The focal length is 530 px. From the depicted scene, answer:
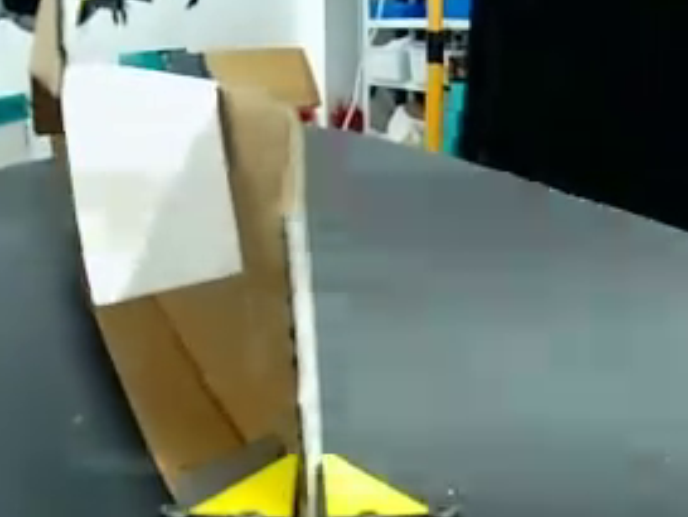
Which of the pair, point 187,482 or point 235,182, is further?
point 187,482

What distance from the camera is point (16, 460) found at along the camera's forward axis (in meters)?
0.178

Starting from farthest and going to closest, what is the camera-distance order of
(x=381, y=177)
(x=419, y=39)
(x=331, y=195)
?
(x=419, y=39) > (x=381, y=177) > (x=331, y=195)

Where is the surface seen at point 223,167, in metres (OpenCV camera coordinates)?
(-0.028, -0.021, 0.118)

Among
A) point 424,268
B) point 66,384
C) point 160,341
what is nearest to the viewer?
point 66,384

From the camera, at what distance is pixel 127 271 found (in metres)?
0.108

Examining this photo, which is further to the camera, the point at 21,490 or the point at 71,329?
the point at 71,329

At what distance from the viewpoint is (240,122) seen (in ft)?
0.364

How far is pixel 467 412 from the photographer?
22.5 centimetres

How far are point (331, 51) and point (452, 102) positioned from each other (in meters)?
1.267

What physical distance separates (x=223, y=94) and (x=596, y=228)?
0.432 m

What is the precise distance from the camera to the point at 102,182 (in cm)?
10.3

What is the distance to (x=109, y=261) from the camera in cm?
10.5

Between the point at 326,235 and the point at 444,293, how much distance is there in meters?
0.124

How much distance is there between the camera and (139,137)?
4.21 inches

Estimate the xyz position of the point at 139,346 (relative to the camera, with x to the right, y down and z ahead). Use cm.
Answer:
(-10.5, 4.6, 25.7)

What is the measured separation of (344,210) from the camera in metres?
0.484

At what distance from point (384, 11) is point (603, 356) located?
3.675 meters

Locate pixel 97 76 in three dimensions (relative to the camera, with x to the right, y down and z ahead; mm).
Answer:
(-53, -40, 101)

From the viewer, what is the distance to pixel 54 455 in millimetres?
185

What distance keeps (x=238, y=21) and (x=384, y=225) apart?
3316mm

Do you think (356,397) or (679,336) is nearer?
(356,397)

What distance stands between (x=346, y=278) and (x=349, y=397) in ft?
0.404
